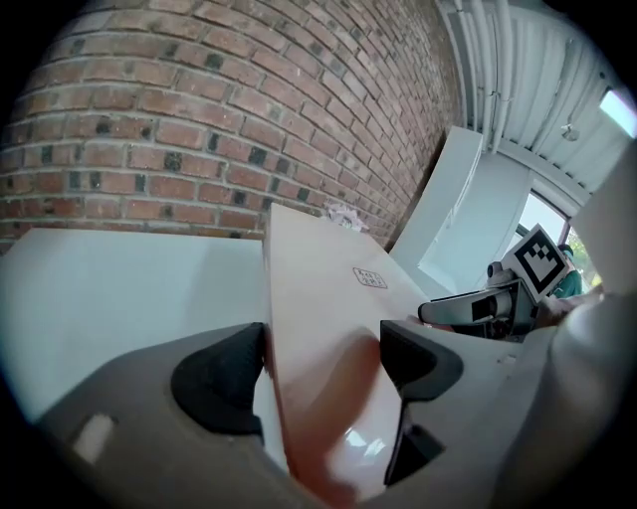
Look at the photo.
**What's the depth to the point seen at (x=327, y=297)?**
About 0.111 metres

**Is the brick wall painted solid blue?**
No, the bricks are reddish-brown with some dark ones mixed in.

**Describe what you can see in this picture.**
Your gripper's black-tipped jaws are on either side of a pale, glossy box-like object by a white surface and a brick wall, with another device bearing a black-and-white square marker on the right.

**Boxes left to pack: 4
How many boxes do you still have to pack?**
There are 4 boxes left to pack.

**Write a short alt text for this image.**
Fisheye view of black-tipped gripper jaws around a pale, glossy box-like object beside a brick wall.

